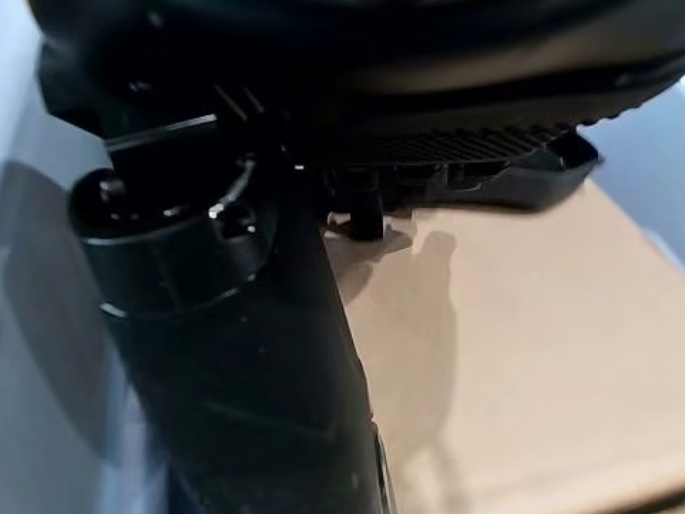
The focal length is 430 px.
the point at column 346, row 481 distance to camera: 9 centimetres
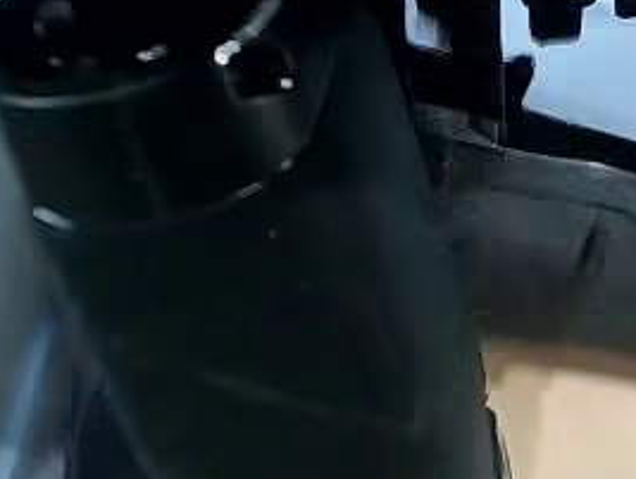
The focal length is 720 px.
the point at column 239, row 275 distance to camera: 7 centimetres
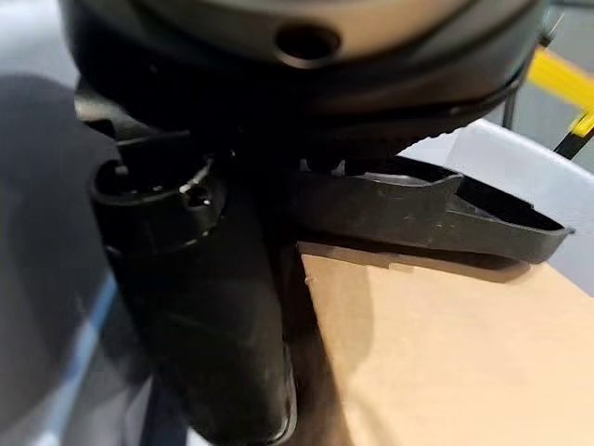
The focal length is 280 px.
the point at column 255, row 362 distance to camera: 8 centimetres
